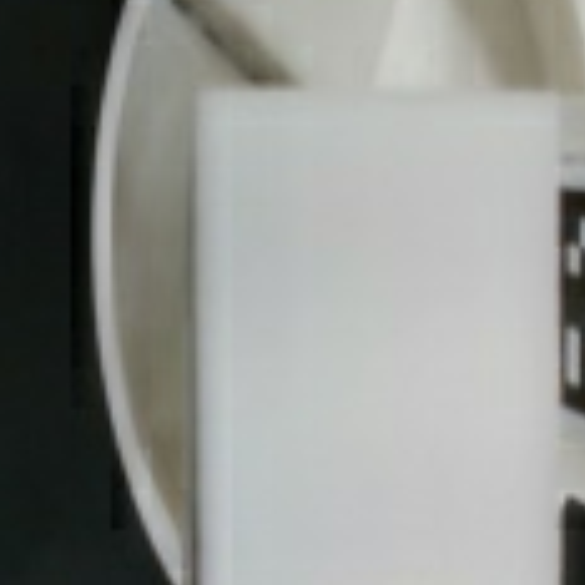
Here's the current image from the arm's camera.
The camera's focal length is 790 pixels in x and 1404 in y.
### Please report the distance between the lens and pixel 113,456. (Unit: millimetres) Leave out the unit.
173

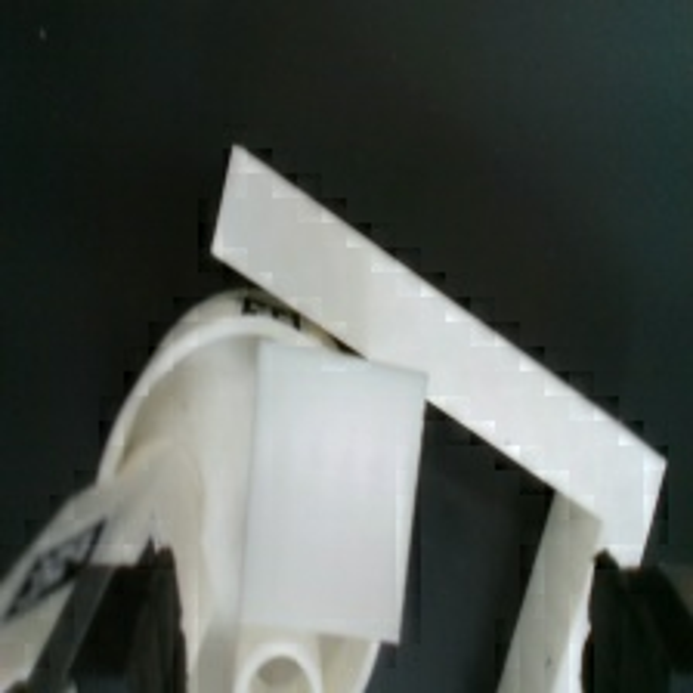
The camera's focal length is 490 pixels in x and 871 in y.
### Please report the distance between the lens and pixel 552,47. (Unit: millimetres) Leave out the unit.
189

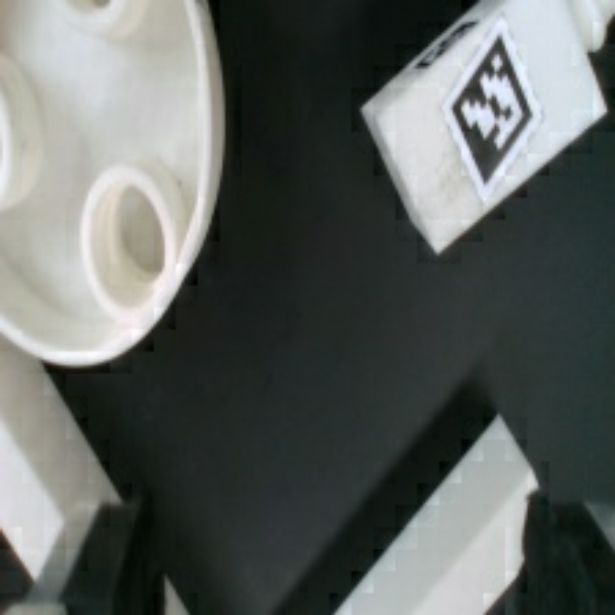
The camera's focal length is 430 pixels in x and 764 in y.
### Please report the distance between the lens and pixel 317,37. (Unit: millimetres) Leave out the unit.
174

